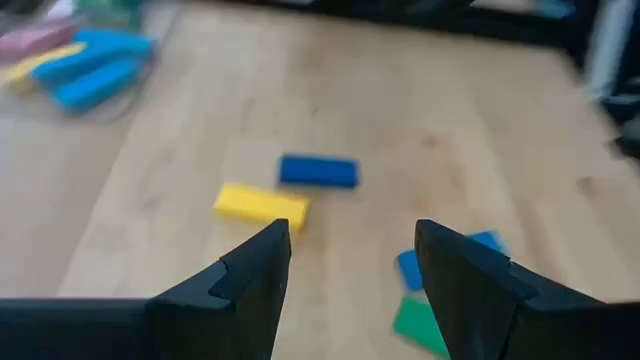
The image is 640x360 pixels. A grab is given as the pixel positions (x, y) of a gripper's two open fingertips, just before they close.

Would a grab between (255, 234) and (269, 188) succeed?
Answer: Yes

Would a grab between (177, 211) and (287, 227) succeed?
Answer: No

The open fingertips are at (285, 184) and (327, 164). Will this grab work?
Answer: No

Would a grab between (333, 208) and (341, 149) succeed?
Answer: Yes

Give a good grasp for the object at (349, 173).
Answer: [[316, 195], [317, 156]]

